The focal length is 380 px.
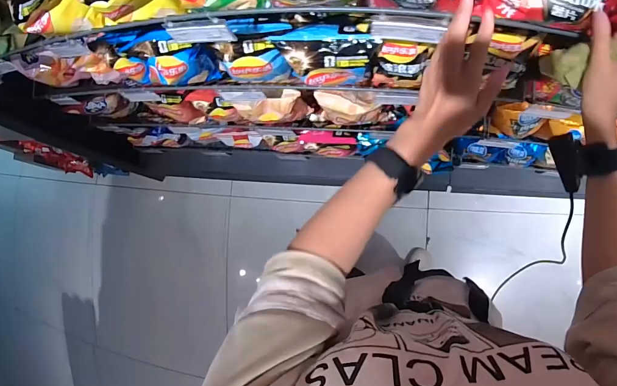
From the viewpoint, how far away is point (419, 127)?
0.377m

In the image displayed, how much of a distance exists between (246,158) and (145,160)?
44.8 centimetres

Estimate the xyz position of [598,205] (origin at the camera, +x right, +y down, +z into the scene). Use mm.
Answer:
(308, 17, 316)

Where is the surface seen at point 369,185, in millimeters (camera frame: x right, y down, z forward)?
(61, -7, 372)

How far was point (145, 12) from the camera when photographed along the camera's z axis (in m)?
0.449

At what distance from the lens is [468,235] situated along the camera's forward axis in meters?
1.379

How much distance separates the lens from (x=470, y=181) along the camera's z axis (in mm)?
1228

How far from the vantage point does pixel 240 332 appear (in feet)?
0.927

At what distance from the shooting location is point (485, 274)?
1.416m

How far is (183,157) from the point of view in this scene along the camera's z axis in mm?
1397

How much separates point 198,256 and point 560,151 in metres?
1.549

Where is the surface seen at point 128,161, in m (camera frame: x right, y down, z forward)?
(-0.745, -0.115, 1.398)

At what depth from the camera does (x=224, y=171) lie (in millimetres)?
1411

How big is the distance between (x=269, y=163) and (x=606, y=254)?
1.126m

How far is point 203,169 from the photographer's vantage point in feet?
4.708
